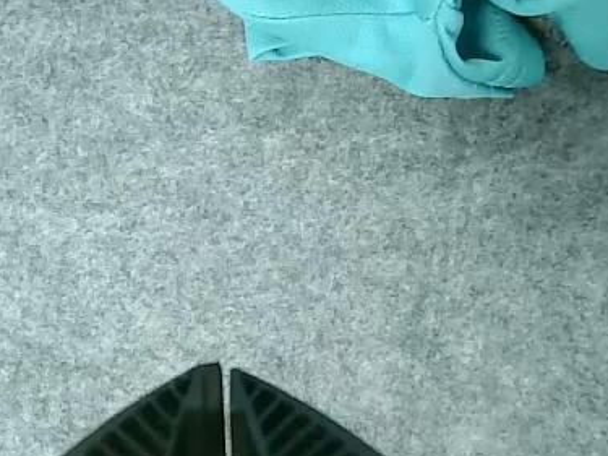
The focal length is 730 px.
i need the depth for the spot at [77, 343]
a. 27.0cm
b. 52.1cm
a.
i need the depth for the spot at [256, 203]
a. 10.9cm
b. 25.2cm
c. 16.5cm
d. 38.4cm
b.
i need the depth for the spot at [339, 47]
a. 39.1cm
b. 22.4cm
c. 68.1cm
b.
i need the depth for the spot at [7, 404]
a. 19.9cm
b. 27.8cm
b.
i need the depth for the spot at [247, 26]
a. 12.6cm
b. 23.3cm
b.
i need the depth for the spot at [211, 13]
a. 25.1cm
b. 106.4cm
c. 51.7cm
a.
